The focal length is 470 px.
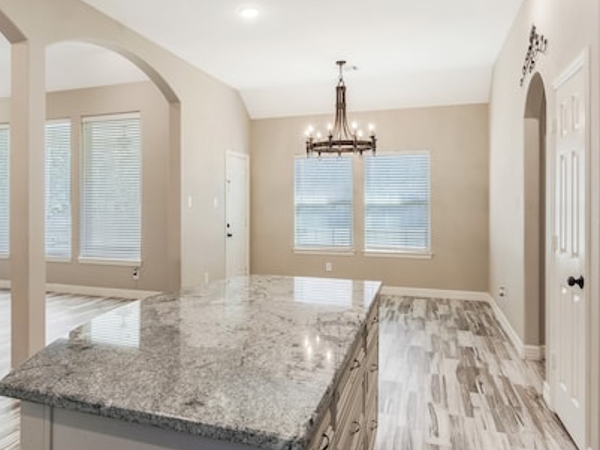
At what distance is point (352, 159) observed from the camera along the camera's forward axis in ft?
24.5

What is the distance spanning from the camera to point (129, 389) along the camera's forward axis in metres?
1.14

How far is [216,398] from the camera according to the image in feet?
3.68

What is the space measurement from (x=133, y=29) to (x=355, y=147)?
2768 mm

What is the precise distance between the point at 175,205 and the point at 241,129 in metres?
2.41

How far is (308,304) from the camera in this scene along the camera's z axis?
214 cm

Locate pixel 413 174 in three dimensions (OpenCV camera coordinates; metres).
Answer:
(1.66, -0.78, 7.31)

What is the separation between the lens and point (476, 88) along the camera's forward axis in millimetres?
6755

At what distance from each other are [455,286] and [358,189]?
1.95m

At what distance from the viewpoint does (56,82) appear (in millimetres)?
6470

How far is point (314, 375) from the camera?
1298 mm

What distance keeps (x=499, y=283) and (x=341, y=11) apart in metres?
3.74

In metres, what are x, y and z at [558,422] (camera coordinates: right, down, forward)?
(1.58, 1.22, 3.31)

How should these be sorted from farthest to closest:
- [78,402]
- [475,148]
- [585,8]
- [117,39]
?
[475,148] → [117,39] → [585,8] → [78,402]

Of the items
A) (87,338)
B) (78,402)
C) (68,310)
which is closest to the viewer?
(78,402)

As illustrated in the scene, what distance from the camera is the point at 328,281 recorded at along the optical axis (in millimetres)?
2752

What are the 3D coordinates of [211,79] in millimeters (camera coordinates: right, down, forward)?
(-1220, -2001, 6280)

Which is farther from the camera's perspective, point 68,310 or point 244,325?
point 68,310

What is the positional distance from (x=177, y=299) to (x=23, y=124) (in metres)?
2.02

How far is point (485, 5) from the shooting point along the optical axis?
167 inches

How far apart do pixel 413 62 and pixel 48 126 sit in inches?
212

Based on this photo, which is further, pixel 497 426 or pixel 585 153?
pixel 497 426

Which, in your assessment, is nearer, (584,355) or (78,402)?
(78,402)
